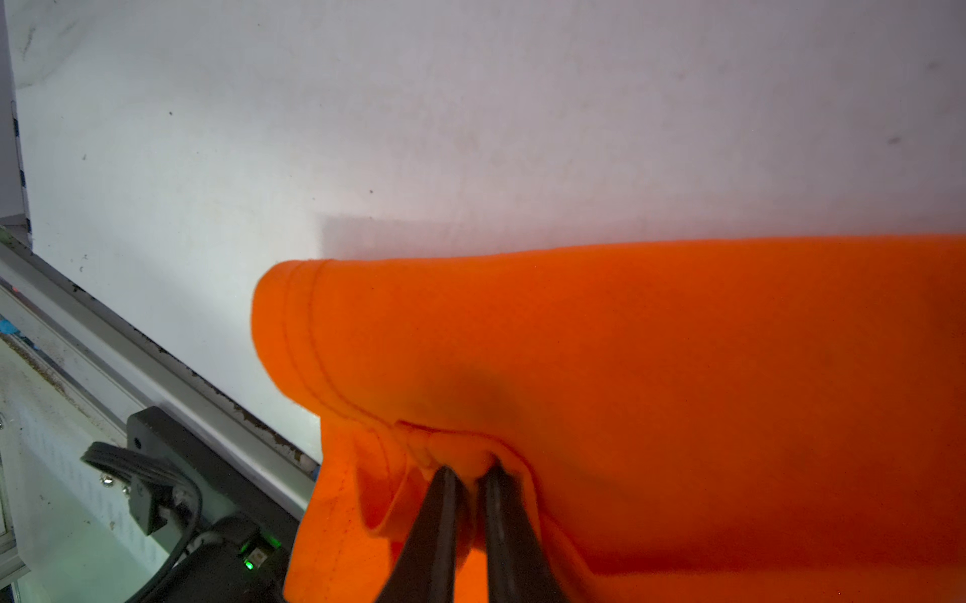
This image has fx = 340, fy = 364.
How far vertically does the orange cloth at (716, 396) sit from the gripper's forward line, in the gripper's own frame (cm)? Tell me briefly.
You need 4.2 cm up.
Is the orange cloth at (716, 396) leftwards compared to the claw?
No.
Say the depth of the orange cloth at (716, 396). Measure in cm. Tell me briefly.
Looks like 6.6 cm.
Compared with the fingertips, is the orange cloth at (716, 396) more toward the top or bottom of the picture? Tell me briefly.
The orange cloth at (716, 396) is nearer the top of the picture than the fingertips.
